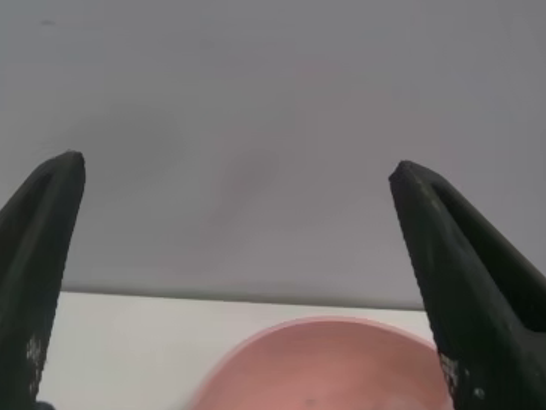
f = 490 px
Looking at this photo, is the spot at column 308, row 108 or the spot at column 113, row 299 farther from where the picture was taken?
From the camera's viewpoint, the farther of the spot at column 308, row 108 and the spot at column 113, row 299 is the spot at column 113, row 299.
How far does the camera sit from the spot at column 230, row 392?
The distance from the camera to the spot at column 230, row 392 comes out to 22.8 centimetres.
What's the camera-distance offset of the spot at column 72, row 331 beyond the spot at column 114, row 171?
Relative to the camera, the spot at column 72, row 331 is deeper than the spot at column 114, row 171 by 4.2 centimetres.
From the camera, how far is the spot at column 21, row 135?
The camera depth at the spot at column 21, row 135 is 24.1 centimetres.
